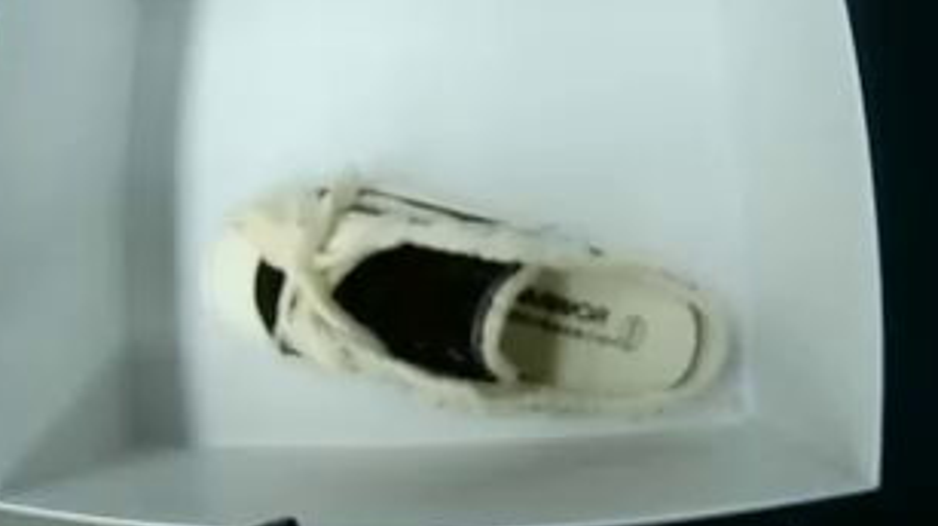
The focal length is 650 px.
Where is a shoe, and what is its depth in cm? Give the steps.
Location: (465, 307)
Endpoints: (444, 401), (490, 220)
Apparent size = √((490 − 444)² + (401 − 220)²) = 187 px
Physical size ≈ 8.1 cm
Distance from the camera = focal length × physical size ÷ apparent size = 650 × 8.1 ÷ 187 = 28.2 cm
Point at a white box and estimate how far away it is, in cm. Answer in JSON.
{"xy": [533, 1], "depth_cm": 34.0}
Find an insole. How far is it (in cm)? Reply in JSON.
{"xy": [594, 328], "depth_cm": 31.6}
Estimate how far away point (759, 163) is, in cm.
31.1
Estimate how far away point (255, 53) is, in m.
0.335
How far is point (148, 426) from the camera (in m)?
0.336
